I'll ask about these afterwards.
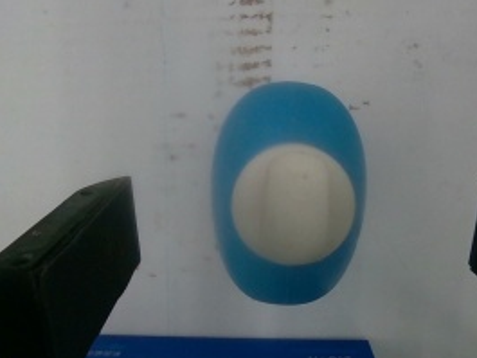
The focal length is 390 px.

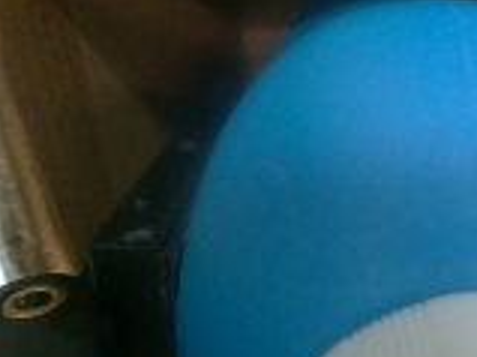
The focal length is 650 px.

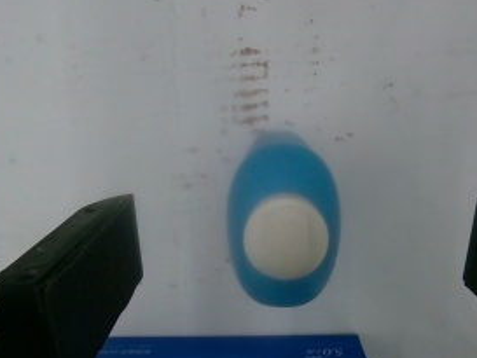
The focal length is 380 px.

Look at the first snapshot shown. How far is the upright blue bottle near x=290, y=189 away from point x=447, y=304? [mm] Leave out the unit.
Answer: 285
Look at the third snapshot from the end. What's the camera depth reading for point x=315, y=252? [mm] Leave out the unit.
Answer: 104
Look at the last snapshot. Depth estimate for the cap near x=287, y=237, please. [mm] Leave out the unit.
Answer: 141
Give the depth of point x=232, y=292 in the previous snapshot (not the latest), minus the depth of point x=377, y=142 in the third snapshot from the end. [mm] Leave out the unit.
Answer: -225
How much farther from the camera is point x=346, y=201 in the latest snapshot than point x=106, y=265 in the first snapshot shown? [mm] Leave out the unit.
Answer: 256
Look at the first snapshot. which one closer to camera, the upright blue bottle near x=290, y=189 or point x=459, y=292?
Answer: upright blue bottle near x=290, y=189
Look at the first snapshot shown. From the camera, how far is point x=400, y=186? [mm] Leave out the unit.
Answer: 302
